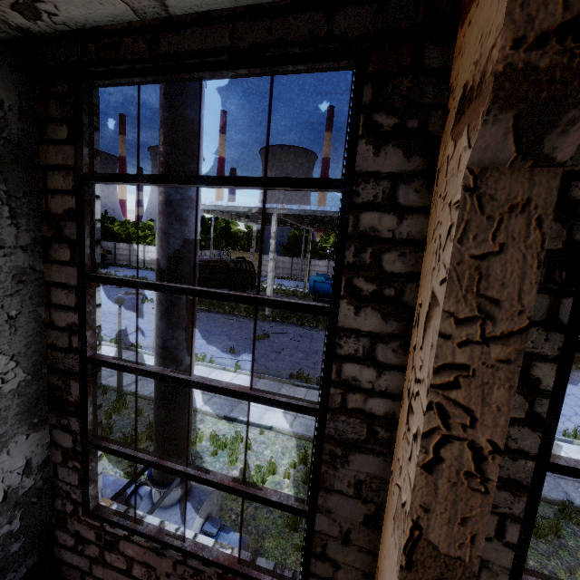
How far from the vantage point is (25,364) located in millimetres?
3291

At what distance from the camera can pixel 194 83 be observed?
3793 millimetres

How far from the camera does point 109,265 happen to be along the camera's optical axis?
4622cm

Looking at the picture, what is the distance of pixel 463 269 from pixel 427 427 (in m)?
0.89

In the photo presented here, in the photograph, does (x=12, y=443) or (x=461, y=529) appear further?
(x=12, y=443)

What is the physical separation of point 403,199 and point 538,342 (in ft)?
4.71

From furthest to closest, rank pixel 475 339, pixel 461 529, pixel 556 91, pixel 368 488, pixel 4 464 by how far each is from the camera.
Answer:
pixel 4 464 → pixel 368 488 → pixel 461 529 → pixel 475 339 → pixel 556 91

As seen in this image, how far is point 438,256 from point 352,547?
2802 mm

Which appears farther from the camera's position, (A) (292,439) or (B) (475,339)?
(A) (292,439)

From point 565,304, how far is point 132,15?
3713 mm

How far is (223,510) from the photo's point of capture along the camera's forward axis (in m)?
5.86

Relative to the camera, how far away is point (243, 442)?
303 inches

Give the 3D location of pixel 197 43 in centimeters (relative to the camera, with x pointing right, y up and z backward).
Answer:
(-81, 216, -254)

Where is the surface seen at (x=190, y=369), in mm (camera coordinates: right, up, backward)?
(-1529, -1222, -4469)

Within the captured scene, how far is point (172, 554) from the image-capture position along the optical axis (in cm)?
333

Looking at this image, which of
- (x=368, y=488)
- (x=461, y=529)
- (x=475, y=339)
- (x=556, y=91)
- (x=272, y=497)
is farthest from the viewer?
(x=272, y=497)

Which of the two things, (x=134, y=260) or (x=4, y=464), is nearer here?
(x=4, y=464)

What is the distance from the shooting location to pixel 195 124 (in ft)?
12.8

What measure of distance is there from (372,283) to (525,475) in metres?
1.88

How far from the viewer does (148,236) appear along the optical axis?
47.1 m

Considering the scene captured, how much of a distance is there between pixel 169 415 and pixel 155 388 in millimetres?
456

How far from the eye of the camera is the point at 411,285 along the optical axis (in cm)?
230

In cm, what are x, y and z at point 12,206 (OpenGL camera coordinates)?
(-286, 86, -299)
